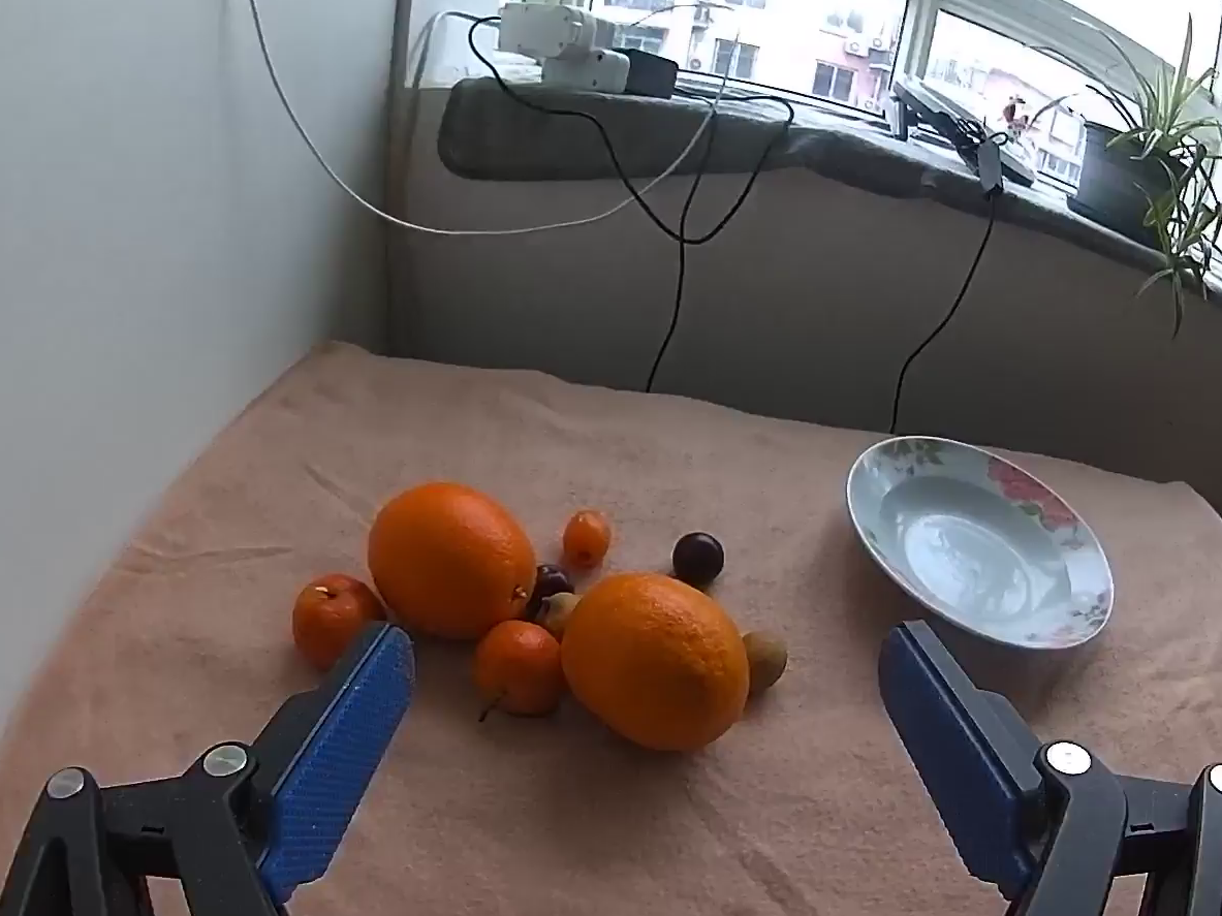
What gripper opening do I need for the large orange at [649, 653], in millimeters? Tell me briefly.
Somewhere near 69 mm.

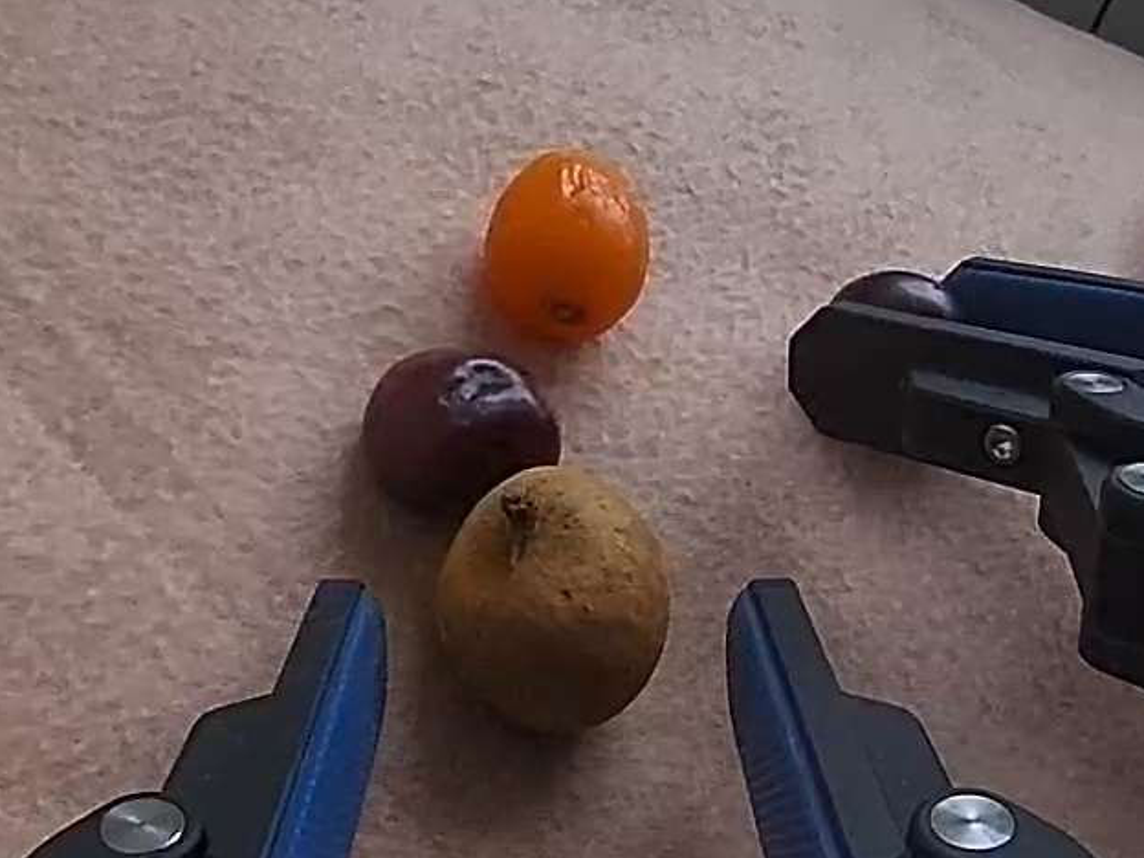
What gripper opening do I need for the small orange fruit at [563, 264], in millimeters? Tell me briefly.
Somewhere near 23 mm.

